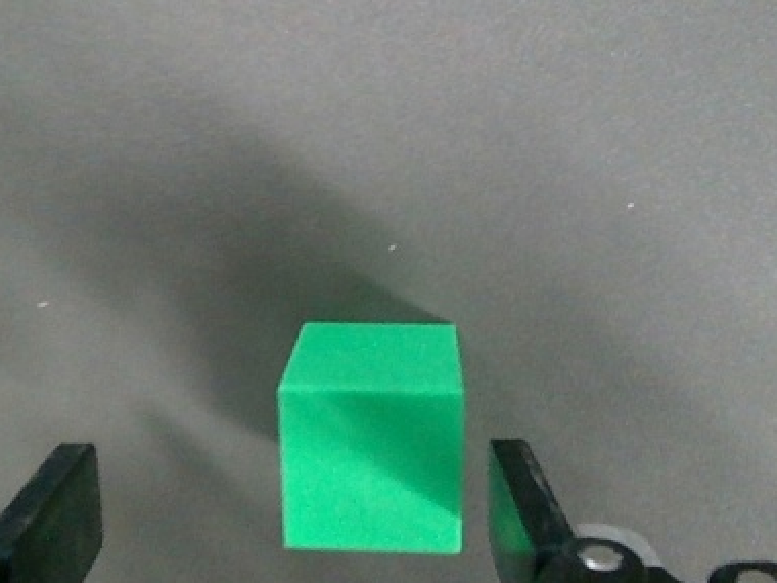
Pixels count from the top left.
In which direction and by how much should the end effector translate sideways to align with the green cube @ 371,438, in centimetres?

Right by 1.5 cm

